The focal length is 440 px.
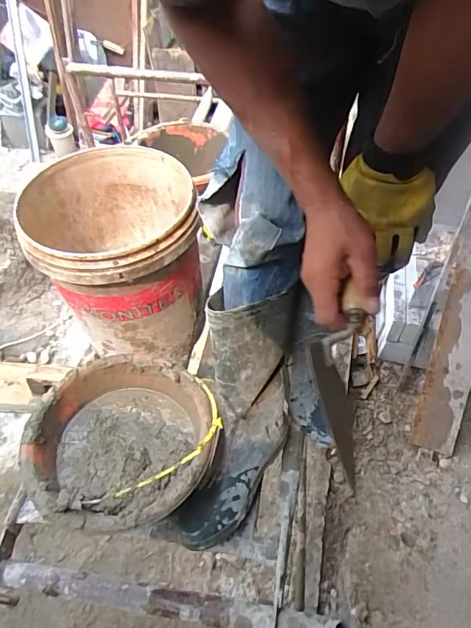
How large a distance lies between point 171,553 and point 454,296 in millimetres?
2043

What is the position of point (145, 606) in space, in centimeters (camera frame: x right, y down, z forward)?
(-14.4, 47.5, 73.9)

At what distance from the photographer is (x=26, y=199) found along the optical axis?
0.81 m

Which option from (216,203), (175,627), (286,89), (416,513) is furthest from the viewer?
(416,513)

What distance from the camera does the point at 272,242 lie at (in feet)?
1.91

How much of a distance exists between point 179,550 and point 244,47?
2398 mm

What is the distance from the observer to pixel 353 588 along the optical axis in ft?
7.03

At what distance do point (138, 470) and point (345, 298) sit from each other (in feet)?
1.55

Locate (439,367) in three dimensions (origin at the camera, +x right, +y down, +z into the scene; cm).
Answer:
(119.9, 31.1, 252.3)

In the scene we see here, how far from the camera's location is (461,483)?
2.44 meters

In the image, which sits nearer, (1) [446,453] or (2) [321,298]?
(2) [321,298]

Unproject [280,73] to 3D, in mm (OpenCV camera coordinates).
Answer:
(44, -234, 426)

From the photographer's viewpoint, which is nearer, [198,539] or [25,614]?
[198,539]

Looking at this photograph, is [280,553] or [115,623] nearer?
[280,553]

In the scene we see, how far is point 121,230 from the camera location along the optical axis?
101.6 centimetres

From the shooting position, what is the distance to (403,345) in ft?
8.93

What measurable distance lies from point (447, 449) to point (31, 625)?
2311mm

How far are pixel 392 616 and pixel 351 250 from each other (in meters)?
2.32

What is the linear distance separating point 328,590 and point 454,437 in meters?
1.11

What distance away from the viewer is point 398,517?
2330 millimetres

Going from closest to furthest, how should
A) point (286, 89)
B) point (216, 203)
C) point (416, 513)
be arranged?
point (286, 89) → point (216, 203) → point (416, 513)

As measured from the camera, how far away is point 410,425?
2627 millimetres

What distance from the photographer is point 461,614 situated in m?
2.06
